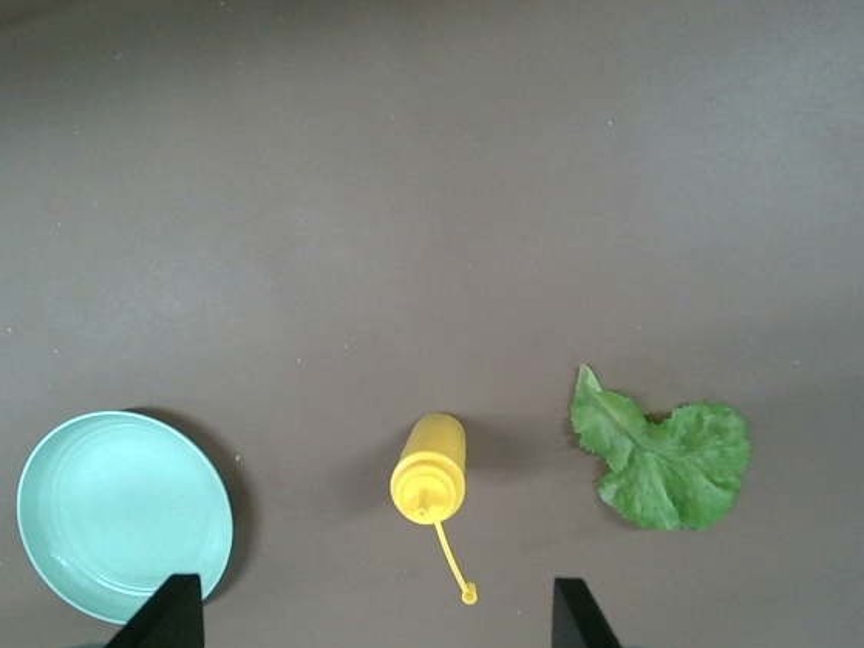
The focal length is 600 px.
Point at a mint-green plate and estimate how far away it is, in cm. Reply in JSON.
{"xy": [122, 514], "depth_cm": 54.6}
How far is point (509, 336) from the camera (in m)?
0.499
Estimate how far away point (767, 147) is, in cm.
46.2
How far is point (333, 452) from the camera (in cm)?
52.7
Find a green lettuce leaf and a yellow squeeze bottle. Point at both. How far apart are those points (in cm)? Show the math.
Green lettuce leaf: at (666, 464), depth ≈ 49.4 cm
Yellow squeeze bottle: at (428, 467), depth ≈ 37.0 cm
Difference in the image plane ≈ 19.9 cm
Depth difference = 49.4 − 37.0 = 12.4 cm
Total distance = √(difference in the image plane² + depth difference²) = √(19.9² + 12.4²) = 23.4 cm
